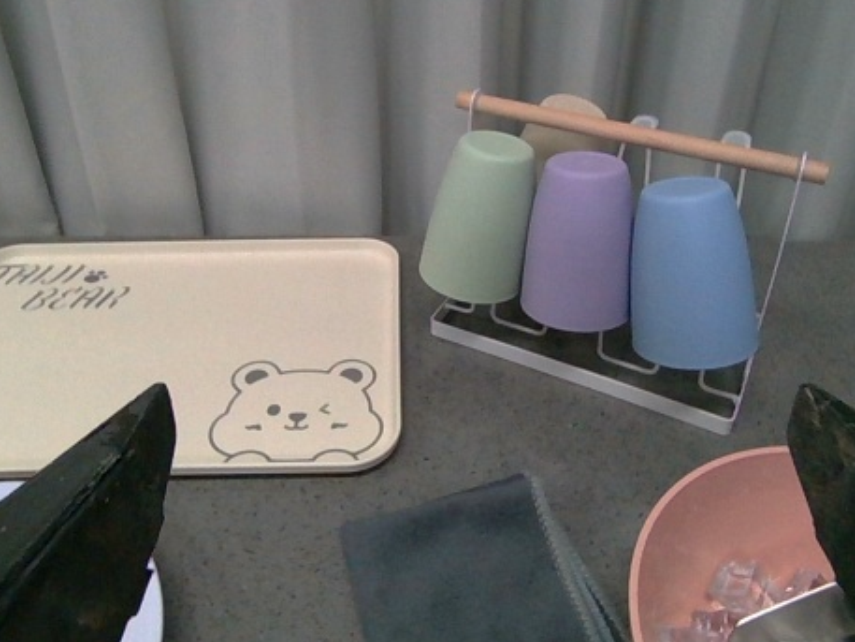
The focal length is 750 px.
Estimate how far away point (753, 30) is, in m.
0.650
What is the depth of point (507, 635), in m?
0.370
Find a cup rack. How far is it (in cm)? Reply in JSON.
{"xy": [599, 362], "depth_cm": 55.2}
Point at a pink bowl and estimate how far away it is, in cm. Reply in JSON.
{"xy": [691, 521], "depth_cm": 35.0}
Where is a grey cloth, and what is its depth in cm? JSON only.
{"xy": [470, 581], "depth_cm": 39.7}
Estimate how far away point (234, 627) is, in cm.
38.2
